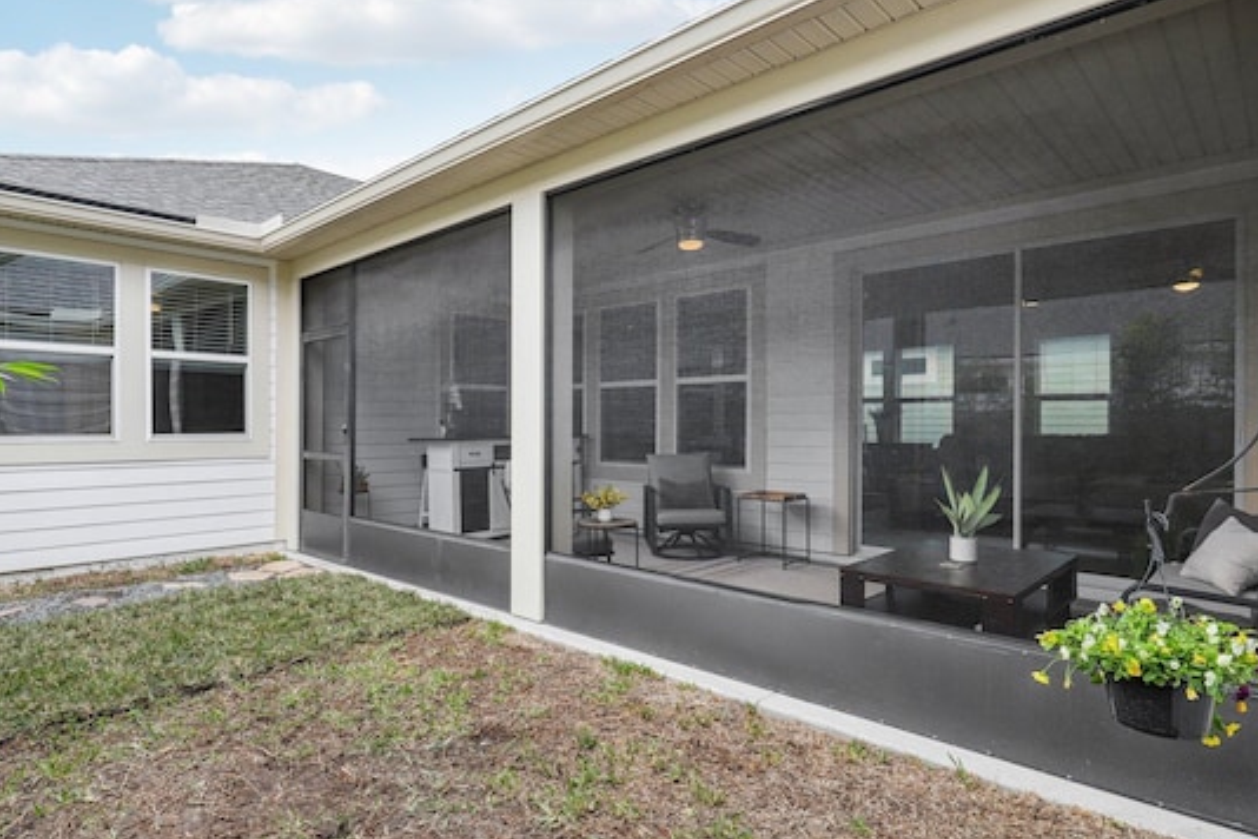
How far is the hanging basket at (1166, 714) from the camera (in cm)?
194.0
